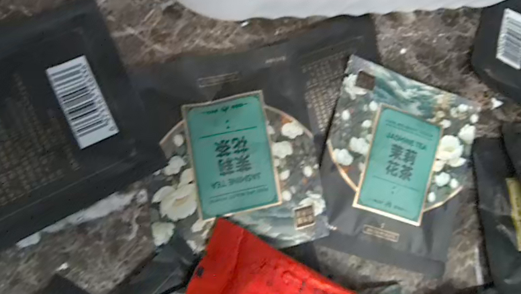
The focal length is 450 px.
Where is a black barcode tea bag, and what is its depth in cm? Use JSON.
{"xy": [13, 121], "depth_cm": 18.3}
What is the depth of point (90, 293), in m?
0.185
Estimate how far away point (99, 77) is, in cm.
19.8
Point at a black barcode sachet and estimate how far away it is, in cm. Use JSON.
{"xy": [76, 87], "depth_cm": 19.4}
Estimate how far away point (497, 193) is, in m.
0.258
